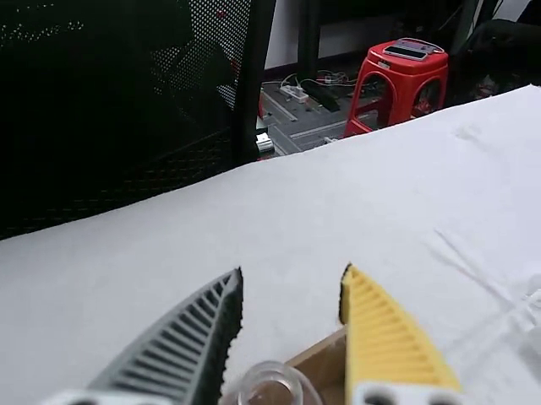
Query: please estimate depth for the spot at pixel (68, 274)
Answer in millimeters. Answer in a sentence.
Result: The camera sees the spot at pixel (68, 274) at a depth of 276 mm.
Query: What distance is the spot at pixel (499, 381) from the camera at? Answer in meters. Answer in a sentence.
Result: Relative to the camera, the spot at pixel (499, 381) sits at a depth of 0.220 m.
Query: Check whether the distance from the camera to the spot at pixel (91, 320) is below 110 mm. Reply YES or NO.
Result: NO
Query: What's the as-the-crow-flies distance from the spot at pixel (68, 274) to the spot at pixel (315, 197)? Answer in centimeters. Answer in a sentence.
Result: The real-world distance between the spot at pixel (68, 274) and the spot at pixel (315, 197) is approximately 19.9 cm.
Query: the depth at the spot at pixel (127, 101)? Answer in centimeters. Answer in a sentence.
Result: In camera coordinates, the spot at pixel (127, 101) has a depth of 42.2 cm.
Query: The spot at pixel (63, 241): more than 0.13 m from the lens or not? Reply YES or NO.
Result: YES
